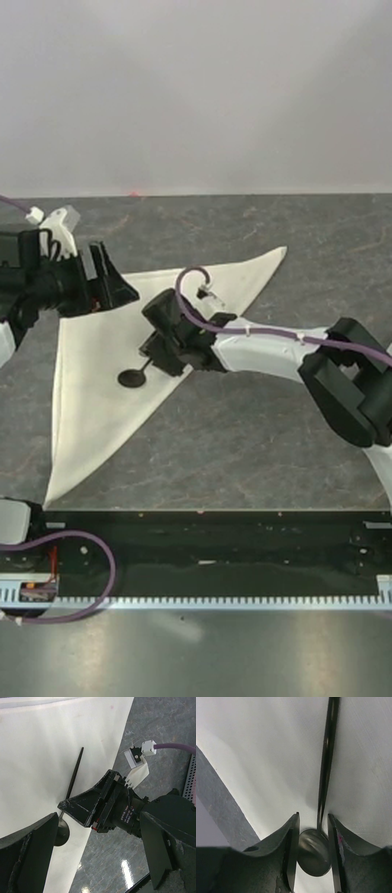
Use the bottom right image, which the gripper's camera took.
Input: is the gripper right of the cloth located at (x=382, y=766)
Output: No.
Input: Tell me the distance from the viewpoint to the cloth located at (x=382, y=766). Use mm. Answer in a sentence.
Output: It's 102 mm away.
